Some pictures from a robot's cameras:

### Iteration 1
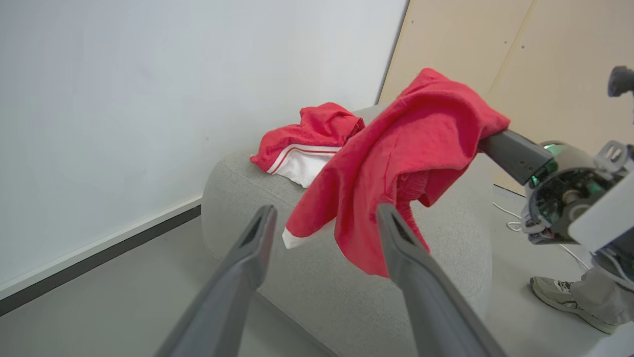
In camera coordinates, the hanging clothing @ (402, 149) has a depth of 6.2 in.
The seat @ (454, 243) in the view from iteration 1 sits 15.4 in from the camera.

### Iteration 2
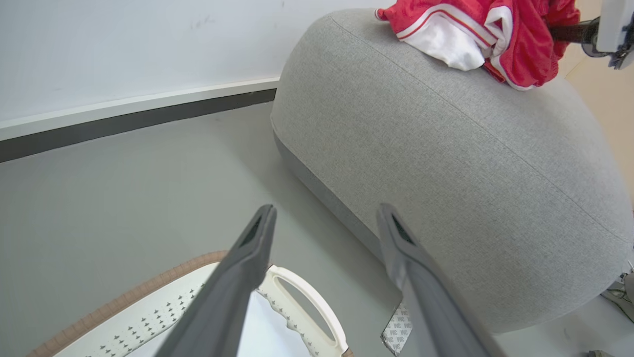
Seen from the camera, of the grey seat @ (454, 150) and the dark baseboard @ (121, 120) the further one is the dark baseboard.
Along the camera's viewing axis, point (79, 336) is 7.3 in out.
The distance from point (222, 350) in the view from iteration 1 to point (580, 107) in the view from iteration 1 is 66.1 in.
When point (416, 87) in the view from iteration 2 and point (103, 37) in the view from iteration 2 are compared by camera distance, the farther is point (103, 37) in the view from iteration 2.
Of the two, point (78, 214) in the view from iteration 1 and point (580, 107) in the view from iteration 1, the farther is point (580, 107) in the view from iteration 1.
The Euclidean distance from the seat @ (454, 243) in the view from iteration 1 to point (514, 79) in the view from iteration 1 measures 48.7 in.
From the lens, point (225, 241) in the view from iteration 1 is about 19.7 in away.
